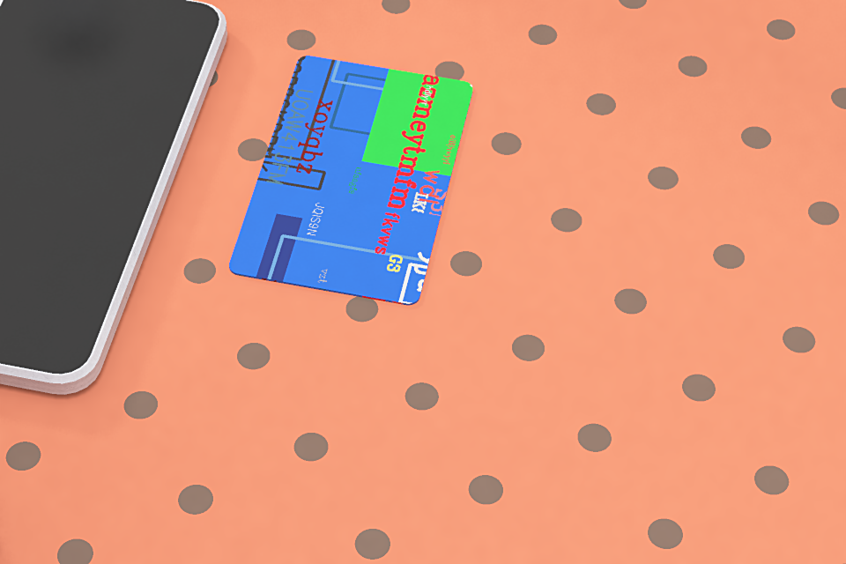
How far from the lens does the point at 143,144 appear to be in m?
0.569

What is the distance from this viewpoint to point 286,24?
0.611 meters

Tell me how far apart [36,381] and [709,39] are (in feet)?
0.765

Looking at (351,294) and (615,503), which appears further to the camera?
(351,294)

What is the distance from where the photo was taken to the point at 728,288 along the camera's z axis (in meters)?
0.552

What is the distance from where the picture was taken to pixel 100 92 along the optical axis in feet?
1.905

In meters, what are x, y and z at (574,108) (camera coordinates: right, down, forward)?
(0.045, -0.052, 0.593)

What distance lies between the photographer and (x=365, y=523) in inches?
19.80

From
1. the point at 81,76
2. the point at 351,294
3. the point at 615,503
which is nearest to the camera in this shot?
the point at 615,503

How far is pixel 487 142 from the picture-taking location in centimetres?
58.4

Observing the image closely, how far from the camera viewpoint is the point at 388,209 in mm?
566

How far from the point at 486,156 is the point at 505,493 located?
0.115m

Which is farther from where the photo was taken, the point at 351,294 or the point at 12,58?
the point at 12,58

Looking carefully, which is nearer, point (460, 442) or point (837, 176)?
point (460, 442)

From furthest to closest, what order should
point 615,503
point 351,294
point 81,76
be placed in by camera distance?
point 81,76, point 351,294, point 615,503

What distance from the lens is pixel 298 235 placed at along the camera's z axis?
1.834 feet

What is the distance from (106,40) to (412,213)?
0.360ft

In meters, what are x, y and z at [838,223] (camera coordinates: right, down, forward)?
(0.119, -0.017, 0.568)

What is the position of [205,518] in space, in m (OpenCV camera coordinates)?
(-0.055, 0.060, 0.503)

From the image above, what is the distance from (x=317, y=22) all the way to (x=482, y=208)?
89 mm

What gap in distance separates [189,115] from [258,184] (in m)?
0.030

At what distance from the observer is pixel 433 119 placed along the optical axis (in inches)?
23.13

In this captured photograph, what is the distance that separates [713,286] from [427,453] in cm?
9.7
